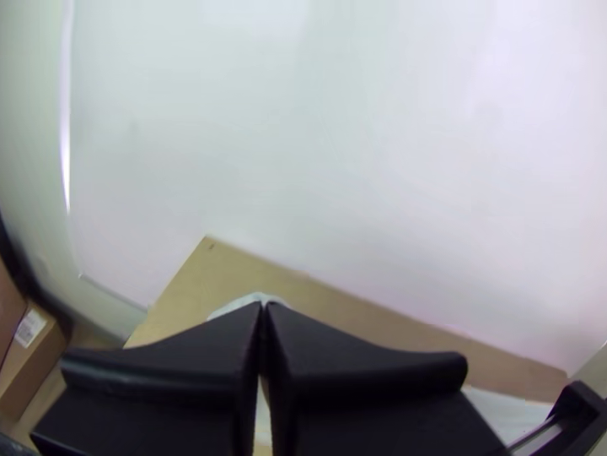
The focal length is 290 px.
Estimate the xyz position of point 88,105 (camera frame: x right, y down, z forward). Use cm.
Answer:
(-40.3, -24.3, 40.9)

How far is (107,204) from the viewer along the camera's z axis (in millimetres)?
533

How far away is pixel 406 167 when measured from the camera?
1.364ft

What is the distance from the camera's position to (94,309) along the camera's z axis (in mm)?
815

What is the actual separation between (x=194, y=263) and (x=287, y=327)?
436 mm

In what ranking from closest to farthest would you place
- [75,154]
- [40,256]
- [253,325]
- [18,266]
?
1. [253,325]
2. [75,154]
3. [40,256]
4. [18,266]

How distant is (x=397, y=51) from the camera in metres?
0.329

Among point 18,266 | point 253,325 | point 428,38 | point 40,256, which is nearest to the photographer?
point 253,325

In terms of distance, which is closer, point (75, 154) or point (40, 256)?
point (75, 154)

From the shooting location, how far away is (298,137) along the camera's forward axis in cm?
41.4

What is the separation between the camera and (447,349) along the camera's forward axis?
0.513 m

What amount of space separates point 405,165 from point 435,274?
222 mm

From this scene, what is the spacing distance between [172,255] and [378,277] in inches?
16.75

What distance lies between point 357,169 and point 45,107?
677 mm

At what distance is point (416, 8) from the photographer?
0.948 ft

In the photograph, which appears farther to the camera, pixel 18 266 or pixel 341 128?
pixel 18 266

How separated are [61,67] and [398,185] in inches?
26.57

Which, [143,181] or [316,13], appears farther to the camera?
[143,181]

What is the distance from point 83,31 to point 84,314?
3.326 feet

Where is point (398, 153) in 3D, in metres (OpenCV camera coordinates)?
(0.142, -0.109, 0.406)

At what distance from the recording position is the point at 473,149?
0.382 m

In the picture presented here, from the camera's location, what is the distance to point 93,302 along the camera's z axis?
78.9 centimetres

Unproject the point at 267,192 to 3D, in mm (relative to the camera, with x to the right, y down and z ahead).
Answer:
(-58, -57, 470)
